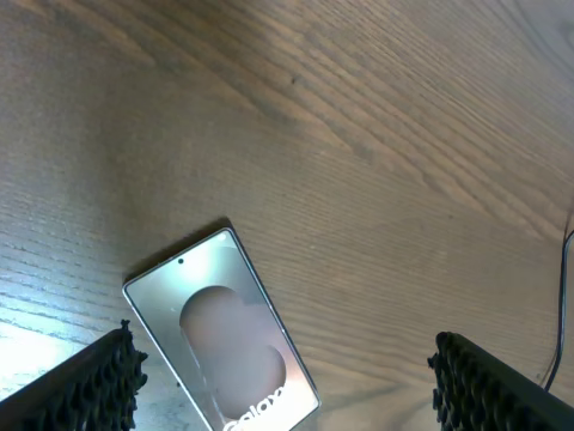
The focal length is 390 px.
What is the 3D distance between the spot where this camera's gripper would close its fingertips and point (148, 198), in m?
0.184

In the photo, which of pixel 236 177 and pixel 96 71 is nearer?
pixel 96 71

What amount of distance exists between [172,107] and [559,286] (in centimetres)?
48.0

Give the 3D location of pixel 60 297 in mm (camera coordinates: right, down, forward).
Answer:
(-133, 48, 230)

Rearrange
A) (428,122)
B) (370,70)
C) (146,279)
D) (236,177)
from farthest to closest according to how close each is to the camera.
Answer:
1. (428,122)
2. (370,70)
3. (236,177)
4. (146,279)

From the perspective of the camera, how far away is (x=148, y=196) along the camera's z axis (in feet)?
0.820

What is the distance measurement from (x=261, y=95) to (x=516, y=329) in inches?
14.78

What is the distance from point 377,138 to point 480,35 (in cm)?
17.2

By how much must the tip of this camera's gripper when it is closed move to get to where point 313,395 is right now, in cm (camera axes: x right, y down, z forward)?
(2.0, 11.0, 21.4)

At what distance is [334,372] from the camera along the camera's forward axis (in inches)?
12.51

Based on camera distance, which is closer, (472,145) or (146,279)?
(146,279)

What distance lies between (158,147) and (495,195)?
1.106 feet

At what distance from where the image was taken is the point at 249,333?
284 millimetres

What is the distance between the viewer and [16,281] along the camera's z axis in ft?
0.723

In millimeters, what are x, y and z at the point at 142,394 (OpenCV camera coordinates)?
(-93, 116, 253)

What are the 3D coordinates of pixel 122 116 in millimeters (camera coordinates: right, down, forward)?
(-101, -61, 242)

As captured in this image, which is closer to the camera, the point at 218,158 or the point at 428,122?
the point at 218,158

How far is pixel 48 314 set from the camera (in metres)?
0.228

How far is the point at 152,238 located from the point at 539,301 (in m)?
0.435

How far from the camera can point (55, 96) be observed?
226 mm

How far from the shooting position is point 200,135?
26.3 cm

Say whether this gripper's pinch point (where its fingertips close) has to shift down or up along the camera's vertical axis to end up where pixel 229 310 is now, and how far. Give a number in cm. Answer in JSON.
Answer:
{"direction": "down", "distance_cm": 3.3}

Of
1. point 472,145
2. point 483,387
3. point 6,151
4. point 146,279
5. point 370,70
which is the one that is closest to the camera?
point 483,387

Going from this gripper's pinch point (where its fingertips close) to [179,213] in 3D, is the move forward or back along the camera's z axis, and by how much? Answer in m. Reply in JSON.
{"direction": "forward", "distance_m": 0.164}

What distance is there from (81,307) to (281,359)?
145 mm

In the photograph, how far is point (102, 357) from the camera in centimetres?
7.8

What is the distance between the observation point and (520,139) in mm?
417
